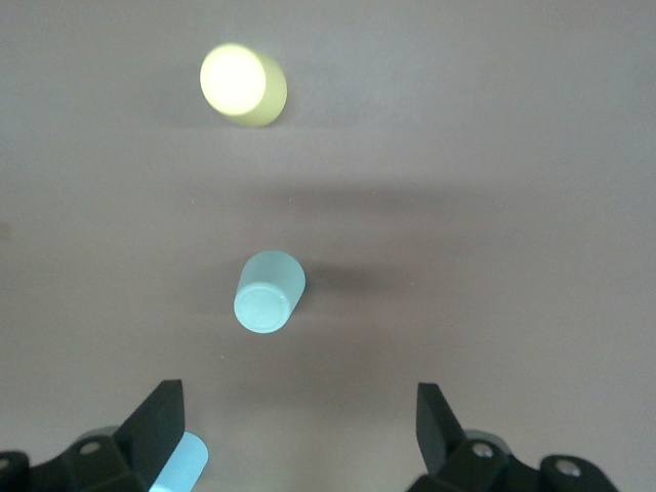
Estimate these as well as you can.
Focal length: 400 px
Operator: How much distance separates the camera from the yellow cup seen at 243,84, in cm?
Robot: 33.2cm
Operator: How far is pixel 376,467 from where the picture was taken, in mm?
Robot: 552mm
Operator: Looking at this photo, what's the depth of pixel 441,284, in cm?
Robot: 47.3cm
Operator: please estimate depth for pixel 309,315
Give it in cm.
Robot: 48.8cm
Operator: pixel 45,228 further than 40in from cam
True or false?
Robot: false
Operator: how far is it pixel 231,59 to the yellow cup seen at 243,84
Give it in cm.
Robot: 2.1cm
